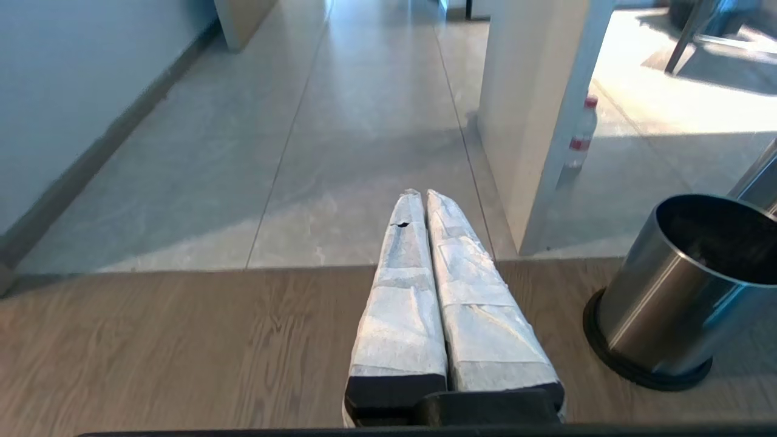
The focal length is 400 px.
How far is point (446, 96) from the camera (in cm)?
156.1
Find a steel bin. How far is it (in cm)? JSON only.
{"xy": [680, 291], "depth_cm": 57.7}
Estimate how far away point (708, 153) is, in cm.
123.8
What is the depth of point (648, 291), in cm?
62.9
